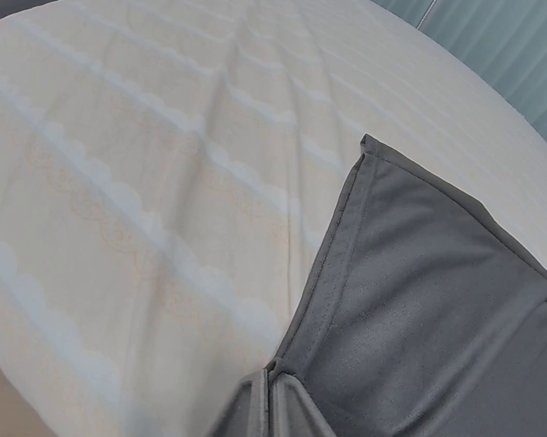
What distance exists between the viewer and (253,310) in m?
0.14

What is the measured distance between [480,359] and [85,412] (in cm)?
25.9

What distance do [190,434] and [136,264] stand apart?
9.0 centimetres

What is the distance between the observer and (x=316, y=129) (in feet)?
0.81

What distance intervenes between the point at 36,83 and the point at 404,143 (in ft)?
1.24

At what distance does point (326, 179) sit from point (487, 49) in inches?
59.80

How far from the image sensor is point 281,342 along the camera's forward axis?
13.7 centimetres

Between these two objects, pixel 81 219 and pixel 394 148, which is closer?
pixel 81 219

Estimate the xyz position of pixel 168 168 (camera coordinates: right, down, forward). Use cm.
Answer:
(-6.9, -3.4, 17.4)

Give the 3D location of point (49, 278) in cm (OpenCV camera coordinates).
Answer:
(-11.8, 3.0, 11.6)

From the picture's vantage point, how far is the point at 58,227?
0.13m

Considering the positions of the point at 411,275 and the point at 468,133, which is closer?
the point at 411,275

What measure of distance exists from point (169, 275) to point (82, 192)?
78 mm

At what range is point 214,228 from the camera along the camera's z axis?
16.2 cm

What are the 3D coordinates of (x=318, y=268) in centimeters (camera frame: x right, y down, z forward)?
(2.8, 3.1, 16.7)

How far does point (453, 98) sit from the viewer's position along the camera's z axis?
0.49 meters

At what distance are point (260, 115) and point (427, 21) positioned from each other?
148.3cm

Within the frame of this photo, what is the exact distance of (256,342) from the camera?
134mm

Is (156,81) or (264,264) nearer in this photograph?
(264,264)

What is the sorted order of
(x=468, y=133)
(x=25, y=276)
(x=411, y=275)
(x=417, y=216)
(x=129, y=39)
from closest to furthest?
1. (x=25, y=276)
2. (x=411, y=275)
3. (x=417, y=216)
4. (x=129, y=39)
5. (x=468, y=133)

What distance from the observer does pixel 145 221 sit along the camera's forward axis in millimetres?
149

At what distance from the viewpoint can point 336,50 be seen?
1.288 feet

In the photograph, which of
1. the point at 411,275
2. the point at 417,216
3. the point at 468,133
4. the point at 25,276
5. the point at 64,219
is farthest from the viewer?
the point at 468,133
